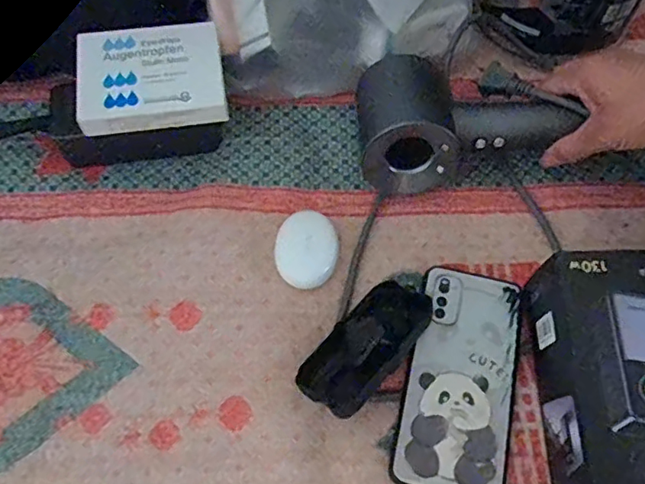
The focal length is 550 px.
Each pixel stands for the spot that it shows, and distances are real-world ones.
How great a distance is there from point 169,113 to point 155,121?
0.01m

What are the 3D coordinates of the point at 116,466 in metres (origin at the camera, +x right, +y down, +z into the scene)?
(-0.138, 0.150, 0.368)

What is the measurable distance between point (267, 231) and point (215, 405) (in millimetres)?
141

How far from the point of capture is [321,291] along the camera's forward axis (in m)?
0.43

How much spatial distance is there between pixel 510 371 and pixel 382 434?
10.4cm

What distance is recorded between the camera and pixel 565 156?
433mm

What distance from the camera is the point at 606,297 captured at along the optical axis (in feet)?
1.15

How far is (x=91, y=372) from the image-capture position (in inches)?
15.39

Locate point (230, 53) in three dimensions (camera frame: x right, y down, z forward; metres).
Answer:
(-0.080, -0.164, 0.481)

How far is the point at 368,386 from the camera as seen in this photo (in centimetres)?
38.1

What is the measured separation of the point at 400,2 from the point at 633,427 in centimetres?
35.2

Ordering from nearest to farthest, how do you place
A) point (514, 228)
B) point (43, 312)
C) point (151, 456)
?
point (151, 456) < point (43, 312) < point (514, 228)

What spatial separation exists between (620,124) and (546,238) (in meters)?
0.10

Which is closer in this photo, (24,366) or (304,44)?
(24,366)

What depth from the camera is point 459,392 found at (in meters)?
0.39

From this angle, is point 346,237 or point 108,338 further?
point 346,237

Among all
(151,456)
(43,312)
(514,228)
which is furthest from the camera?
(514,228)

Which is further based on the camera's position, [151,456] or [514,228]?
[514,228]

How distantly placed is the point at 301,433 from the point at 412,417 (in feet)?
0.26

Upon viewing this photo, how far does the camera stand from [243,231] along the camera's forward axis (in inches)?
17.48

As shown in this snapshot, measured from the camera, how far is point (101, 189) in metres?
0.46

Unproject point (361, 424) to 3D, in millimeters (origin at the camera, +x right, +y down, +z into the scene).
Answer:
(28, 130, 392)

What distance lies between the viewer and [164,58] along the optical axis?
0.44 metres
